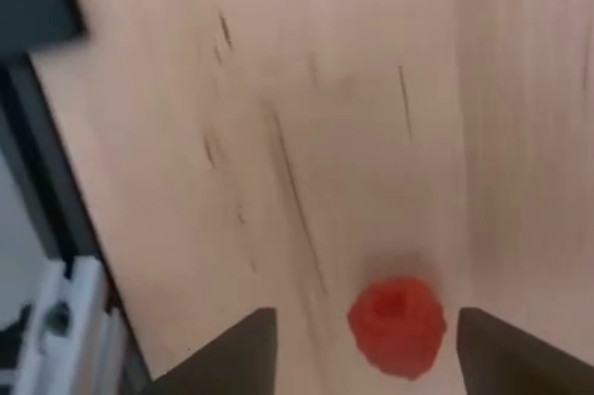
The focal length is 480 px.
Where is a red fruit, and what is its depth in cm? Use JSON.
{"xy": [397, 317], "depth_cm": 11.7}
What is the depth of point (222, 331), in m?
0.151
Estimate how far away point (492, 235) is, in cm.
12.0
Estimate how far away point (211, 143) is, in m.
0.125
